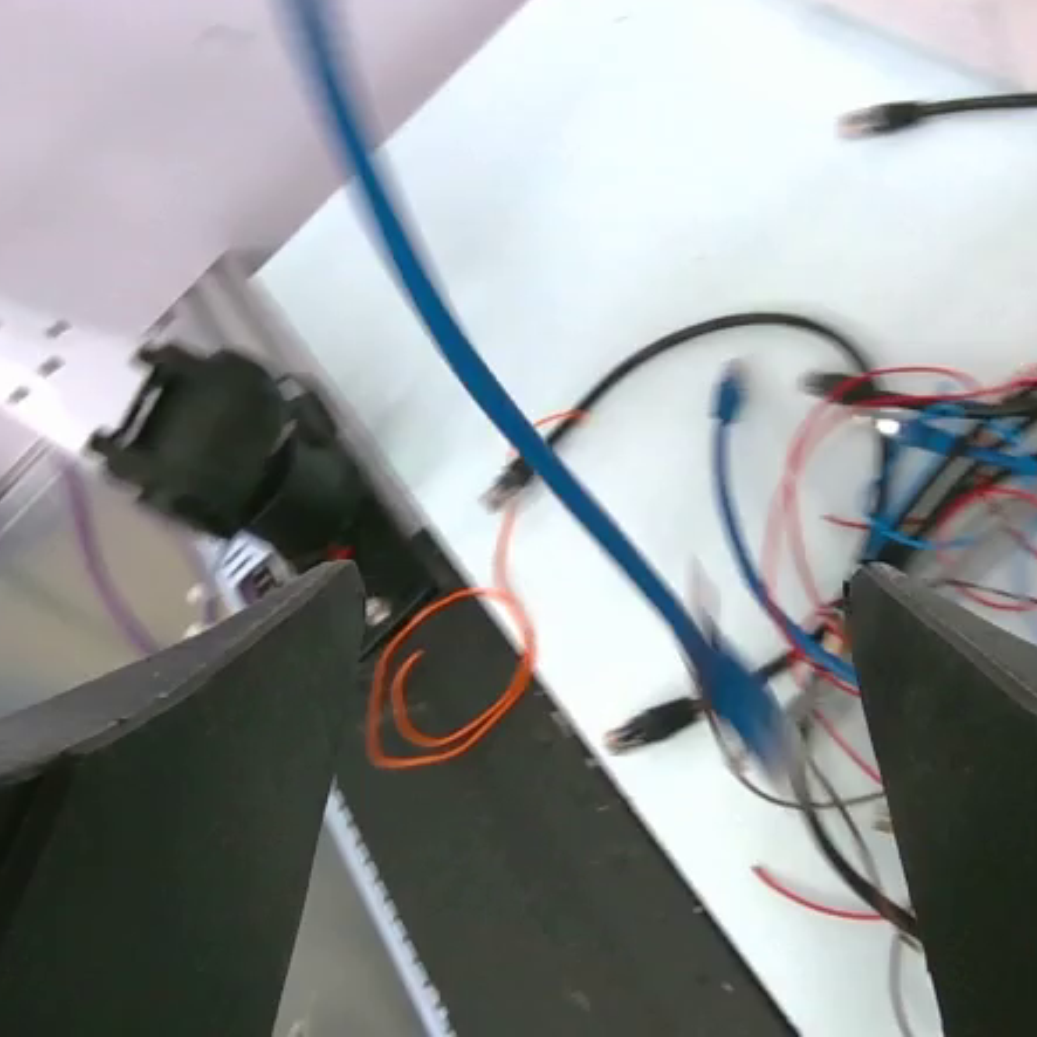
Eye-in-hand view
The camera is 38.0 cm above the table.
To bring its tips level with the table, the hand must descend 25.4 cm.
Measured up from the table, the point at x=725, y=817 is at 0.0 cm.
